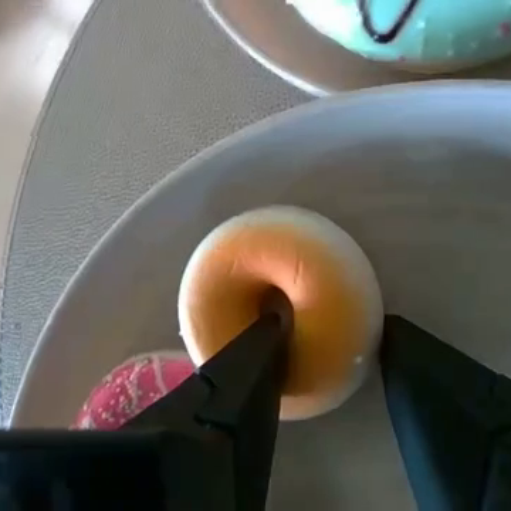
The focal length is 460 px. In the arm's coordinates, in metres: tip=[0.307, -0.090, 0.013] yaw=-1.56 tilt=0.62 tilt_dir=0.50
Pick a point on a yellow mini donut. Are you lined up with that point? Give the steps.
Yellow mini donut: pixel (322, 270)
Spot straight below the gripper: (339, 340)
Offset right in the picture ~ 0.001 m
Offset up in the picture ~ 0.014 m
Picture right, in the arm's axes = (cos(yaw), sin(yaw)) = (cos(-1.56), sin(-1.56)) = (0.011, -1.000)
Picture up, in the arm's axes = (-sin(yaw), cos(yaw)) = (1.000, 0.011)
Move = offset right * picture right + offset up * picture up = 0.001 * (0.011, -1.000) + 0.014 * (1.000, 0.011) = (0.014, -0.001) m
New position = tip + move = (0.307, -0.090) + (0.014, -0.001) = (0.321, -0.091) m
Length of the move = sqrt(0.014**2 + (-0.001)**2) = 0.014 m
Lined up (within 0.02 m)? 0.014 < 0.02, so yes
